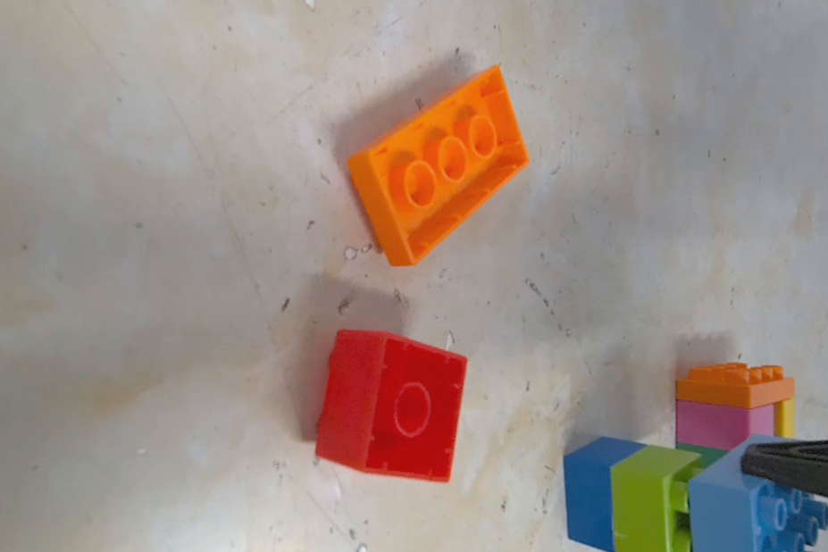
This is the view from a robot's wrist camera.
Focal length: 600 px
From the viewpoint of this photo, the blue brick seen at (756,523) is 0.185m away.
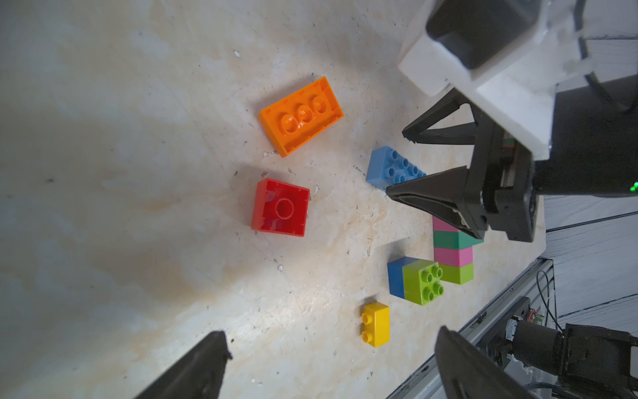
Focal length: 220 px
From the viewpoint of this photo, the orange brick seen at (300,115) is 0.166m away.
